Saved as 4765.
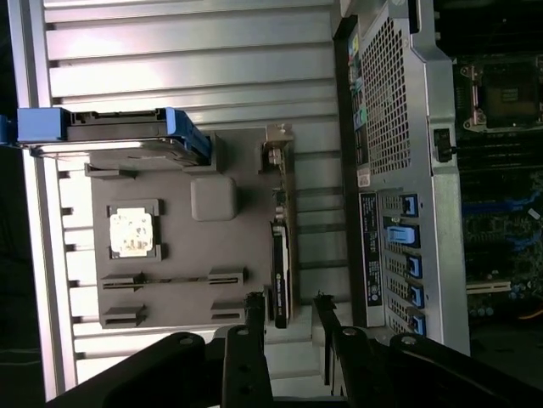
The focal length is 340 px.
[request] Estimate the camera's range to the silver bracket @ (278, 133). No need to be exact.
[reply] 24 centimetres
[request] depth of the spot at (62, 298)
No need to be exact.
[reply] 36 centimetres
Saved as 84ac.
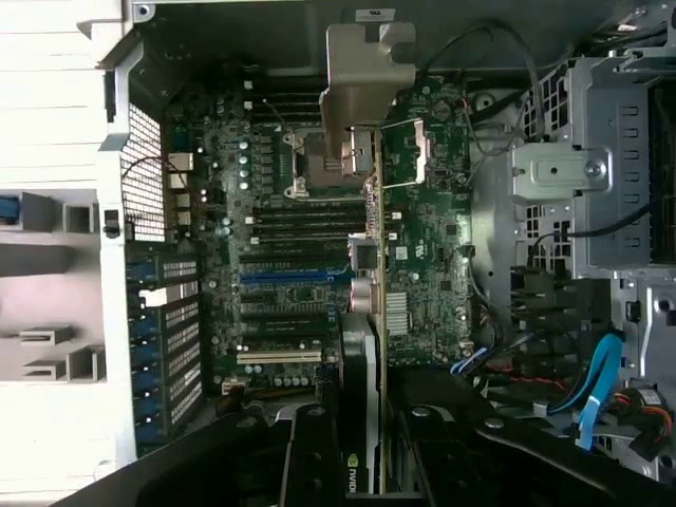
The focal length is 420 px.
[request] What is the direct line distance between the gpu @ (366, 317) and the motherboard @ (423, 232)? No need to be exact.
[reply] 30 centimetres
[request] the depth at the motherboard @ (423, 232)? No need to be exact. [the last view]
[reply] 44 centimetres
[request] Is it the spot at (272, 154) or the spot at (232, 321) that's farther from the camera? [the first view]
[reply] the spot at (232, 321)
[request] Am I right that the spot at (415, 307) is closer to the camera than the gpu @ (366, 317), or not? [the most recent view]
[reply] no
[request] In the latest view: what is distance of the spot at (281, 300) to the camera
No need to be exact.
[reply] 44 centimetres
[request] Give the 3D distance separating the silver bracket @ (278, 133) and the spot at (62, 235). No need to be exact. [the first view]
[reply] 28 centimetres
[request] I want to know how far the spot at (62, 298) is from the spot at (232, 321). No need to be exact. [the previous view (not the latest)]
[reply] 19 centimetres
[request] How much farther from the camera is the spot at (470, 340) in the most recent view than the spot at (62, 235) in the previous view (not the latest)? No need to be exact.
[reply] 8 centimetres
